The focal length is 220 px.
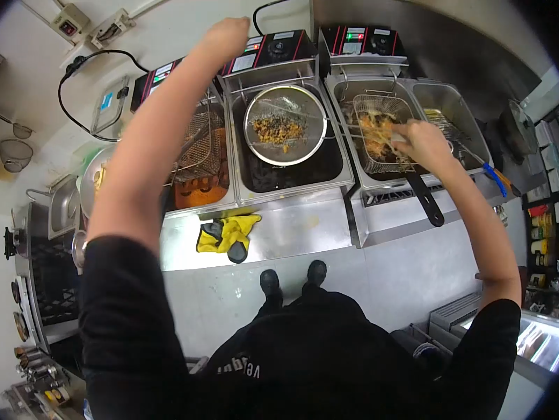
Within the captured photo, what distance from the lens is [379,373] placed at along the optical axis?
918mm

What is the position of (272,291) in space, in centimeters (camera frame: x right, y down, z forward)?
(-3.8, 52.0, 131.0)

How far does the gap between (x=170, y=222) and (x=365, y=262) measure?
1184 millimetres

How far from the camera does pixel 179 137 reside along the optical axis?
21.5 cm

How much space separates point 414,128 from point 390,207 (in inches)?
24.86

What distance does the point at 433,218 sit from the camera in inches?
13.12

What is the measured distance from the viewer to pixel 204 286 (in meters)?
1.42

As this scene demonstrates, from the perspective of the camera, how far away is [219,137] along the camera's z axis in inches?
21.10

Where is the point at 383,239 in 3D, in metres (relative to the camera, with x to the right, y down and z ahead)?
(0.342, 0.092, 0.639)

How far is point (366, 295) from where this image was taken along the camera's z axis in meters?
1.31

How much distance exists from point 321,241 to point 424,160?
0.42m

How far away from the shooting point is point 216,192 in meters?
0.61

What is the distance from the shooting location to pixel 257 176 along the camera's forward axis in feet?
1.87

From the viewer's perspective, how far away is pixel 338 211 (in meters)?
0.62

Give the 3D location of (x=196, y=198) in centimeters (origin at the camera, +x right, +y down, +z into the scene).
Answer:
(-25.2, -3.7, 61.8)

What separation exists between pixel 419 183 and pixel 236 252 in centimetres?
51.2
